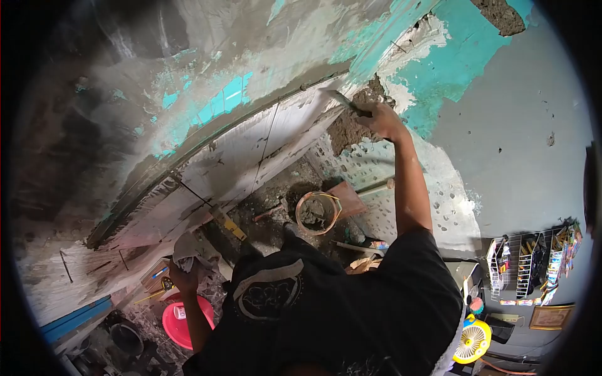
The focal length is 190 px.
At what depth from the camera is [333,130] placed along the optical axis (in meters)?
1.079

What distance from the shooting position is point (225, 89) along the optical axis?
0.231 meters

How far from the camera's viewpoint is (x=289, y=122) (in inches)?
20.69

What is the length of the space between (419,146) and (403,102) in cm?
19.3

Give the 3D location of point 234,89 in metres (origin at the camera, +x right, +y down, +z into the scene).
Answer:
(-0.101, -0.150, 0.247)

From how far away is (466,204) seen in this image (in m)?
0.626

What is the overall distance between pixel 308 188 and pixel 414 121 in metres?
0.989

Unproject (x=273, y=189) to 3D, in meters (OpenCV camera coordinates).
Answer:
(-0.212, -0.005, 1.425)

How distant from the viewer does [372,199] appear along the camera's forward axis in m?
1.205

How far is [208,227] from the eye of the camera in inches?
46.19

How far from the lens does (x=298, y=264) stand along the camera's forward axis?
0.336 metres

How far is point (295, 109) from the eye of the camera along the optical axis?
0.468 meters

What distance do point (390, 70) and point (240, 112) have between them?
1.931ft

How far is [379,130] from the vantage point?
0.354 metres

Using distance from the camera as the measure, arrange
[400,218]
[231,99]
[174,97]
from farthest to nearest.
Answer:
[400,218], [231,99], [174,97]

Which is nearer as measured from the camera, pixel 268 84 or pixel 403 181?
pixel 268 84

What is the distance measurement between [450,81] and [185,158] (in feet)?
2.459

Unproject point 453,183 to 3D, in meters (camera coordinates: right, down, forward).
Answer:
(0.648, -0.031, 0.644)

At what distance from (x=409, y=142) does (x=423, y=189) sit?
100 mm

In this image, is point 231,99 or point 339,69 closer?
point 231,99

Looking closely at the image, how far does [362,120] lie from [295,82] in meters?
0.168

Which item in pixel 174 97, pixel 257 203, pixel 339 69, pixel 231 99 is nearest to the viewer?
pixel 174 97

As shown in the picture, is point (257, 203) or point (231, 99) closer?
point (231, 99)
